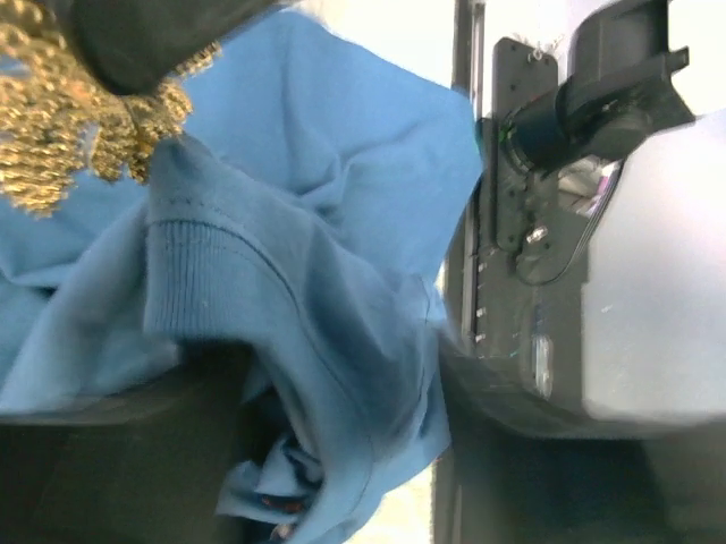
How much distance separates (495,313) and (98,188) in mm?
300

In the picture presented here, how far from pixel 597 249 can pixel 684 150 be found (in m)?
0.196

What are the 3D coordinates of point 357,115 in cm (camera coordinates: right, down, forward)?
(-0.3, -12.1, 33.6)

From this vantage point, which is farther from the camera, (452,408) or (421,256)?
(421,256)

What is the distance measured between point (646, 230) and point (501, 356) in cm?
22.7

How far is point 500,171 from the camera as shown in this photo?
1.248 ft

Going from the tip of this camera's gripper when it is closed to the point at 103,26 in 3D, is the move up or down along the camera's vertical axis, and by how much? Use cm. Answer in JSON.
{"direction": "up", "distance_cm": 4.5}

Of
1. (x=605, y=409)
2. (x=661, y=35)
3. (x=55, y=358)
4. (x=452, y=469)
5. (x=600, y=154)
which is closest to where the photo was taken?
(x=55, y=358)

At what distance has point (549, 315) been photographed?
1.271ft

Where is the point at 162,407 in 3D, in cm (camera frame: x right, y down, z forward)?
(-3.7, 2.5, 8.2)

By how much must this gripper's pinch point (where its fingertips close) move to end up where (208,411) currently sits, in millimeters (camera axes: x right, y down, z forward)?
(-31, 15, -43)

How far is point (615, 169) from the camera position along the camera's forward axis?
442 mm

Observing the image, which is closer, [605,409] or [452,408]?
[452,408]

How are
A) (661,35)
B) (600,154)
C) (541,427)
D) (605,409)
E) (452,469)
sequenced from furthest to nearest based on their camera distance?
(605,409) → (452,469) → (600,154) → (661,35) → (541,427)

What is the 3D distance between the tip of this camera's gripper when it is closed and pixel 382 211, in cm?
19.7

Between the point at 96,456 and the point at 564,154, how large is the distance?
1.195 feet

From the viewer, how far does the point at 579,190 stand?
416 mm

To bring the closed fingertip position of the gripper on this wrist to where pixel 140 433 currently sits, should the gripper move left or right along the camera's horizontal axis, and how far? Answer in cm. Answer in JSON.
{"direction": "left", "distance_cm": 3.1}

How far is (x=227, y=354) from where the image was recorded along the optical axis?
0.119 metres

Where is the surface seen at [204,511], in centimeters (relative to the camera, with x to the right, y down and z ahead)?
(-3.7, 5.7, 10.5)

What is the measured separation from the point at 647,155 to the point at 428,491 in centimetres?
41.0

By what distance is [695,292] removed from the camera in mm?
473

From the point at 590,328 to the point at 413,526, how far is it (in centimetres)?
23.5

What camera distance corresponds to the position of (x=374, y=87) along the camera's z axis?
0.346m

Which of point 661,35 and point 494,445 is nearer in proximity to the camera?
point 494,445

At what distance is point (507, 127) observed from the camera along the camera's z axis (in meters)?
0.383

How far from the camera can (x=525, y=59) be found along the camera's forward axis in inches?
16.12
